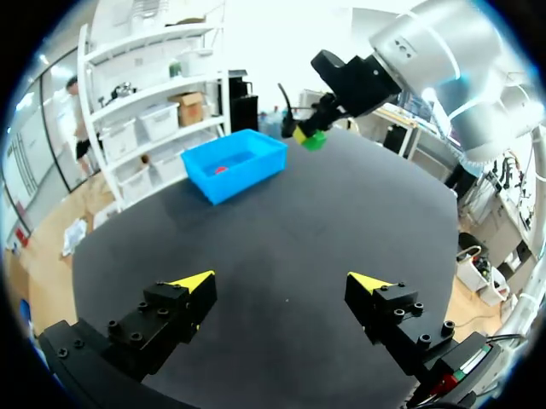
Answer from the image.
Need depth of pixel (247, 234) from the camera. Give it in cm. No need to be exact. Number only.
32

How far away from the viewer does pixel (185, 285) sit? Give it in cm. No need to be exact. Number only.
8

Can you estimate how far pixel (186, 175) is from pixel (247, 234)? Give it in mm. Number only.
1376

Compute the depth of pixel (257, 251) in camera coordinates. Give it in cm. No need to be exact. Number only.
30

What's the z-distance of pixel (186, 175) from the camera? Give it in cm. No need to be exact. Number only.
141

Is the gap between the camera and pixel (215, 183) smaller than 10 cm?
No.

